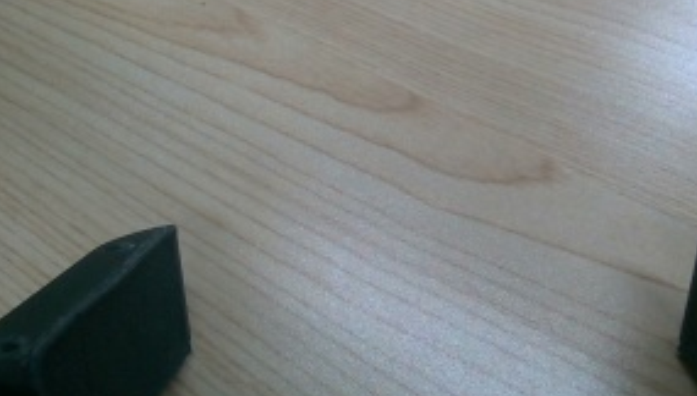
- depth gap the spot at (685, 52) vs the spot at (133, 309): 5.1 centimeters
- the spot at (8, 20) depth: 14.4 centimeters
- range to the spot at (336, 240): 10.7 centimeters
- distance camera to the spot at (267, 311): 10.1 centimeters
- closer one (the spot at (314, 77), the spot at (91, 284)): The spot at (91, 284)
